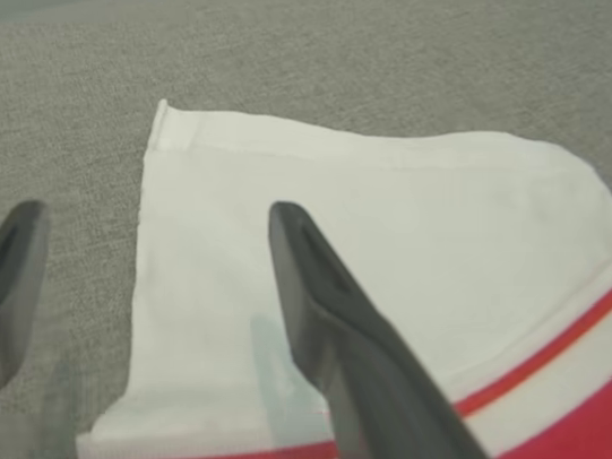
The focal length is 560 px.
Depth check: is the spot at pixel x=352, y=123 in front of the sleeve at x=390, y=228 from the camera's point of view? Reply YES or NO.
NO.

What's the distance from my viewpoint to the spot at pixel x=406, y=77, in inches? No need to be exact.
Approx. 9 in.

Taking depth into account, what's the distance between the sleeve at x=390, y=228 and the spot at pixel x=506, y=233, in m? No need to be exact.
Approx. 0.03 m.

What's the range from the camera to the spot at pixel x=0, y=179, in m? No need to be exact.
Approx. 0.16 m.

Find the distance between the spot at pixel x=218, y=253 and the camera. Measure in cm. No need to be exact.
Approx. 15 cm.

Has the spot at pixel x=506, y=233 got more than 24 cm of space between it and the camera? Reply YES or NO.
NO.

